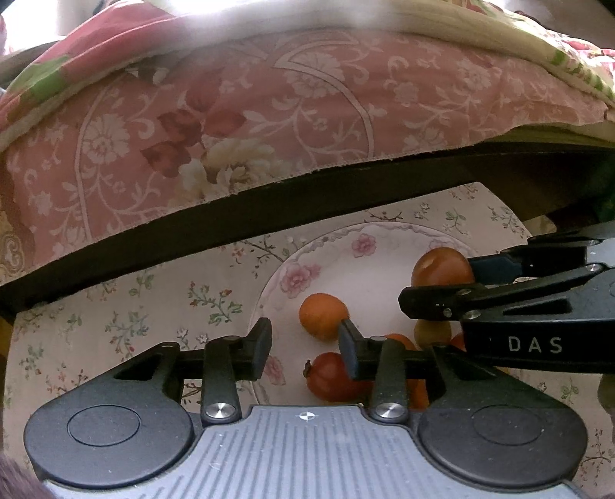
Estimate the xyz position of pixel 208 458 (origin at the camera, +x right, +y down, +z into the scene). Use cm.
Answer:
(-1.9, 3.8, 4.3)

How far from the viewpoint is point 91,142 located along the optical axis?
0.161 metres

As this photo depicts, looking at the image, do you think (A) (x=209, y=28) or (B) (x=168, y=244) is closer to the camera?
(A) (x=209, y=28)

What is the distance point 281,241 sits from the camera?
0.251 m

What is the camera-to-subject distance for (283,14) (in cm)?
14.7

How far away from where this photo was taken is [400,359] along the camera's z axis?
90 mm

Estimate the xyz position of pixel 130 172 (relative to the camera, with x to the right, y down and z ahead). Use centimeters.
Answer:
(-13.3, -6.6, 18.2)

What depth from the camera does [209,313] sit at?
8.35 inches

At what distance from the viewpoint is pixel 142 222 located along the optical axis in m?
0.205

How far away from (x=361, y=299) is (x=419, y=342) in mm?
54

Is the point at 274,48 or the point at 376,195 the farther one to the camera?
the point at 376,195

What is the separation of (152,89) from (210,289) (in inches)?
6.48

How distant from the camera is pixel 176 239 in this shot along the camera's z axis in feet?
0.762

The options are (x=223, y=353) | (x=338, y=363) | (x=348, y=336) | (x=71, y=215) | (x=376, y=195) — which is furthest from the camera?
(x=376, y=195)

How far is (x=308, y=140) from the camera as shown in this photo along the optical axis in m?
0.208

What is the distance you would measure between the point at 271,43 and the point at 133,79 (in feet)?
0.345

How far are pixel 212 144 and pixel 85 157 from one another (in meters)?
0.107

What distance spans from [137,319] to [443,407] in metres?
0.232

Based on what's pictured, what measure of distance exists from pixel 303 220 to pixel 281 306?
0.098 m

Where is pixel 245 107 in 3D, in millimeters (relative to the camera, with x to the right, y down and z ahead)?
(-44, -109, 184)

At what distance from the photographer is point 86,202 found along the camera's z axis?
0.182 m

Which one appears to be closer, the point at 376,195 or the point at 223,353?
the point at 223,353

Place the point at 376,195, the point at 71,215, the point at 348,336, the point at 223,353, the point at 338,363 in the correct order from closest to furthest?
the point at 223,353, the point at 348,336, the point at 338,363, the point at 71,215, the point at 376,195
